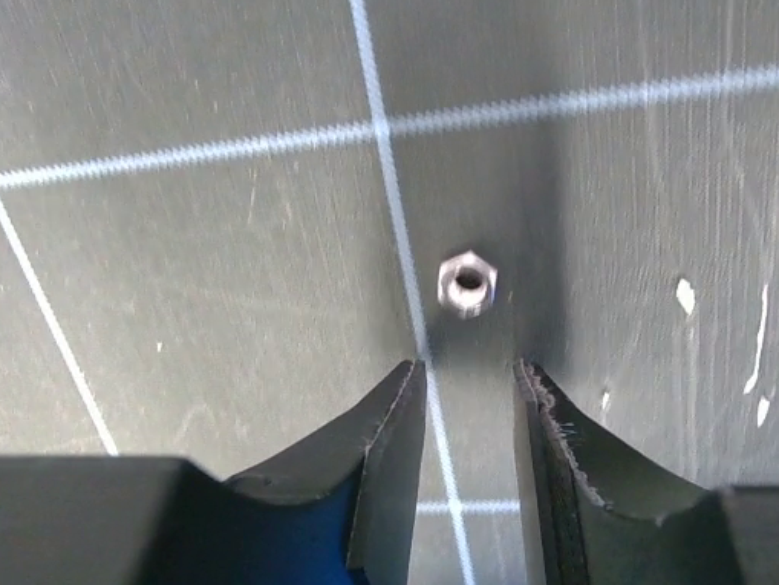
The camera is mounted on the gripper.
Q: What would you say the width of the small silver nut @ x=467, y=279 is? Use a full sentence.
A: The width of the small silver nut @ x=467, y=279 is 14mm.
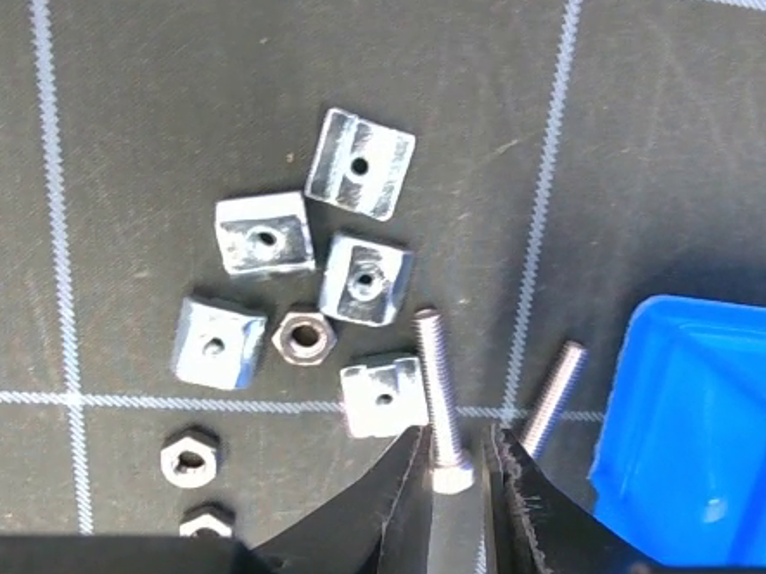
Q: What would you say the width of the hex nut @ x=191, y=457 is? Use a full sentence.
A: The width of the hex nut @ x=191, y=457 is 14mm.
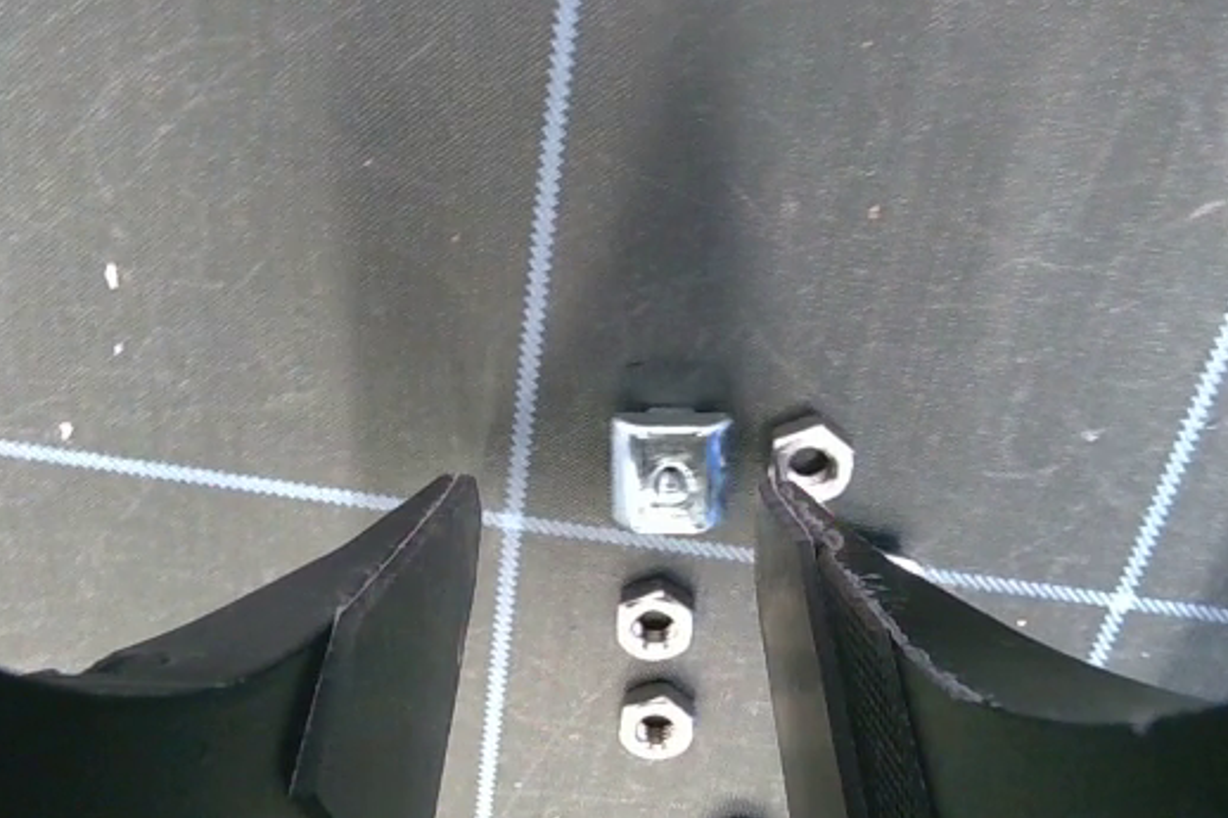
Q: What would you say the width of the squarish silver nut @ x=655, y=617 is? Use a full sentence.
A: The width of the squarish silver nut @ x=655, y=617 is 13mm.
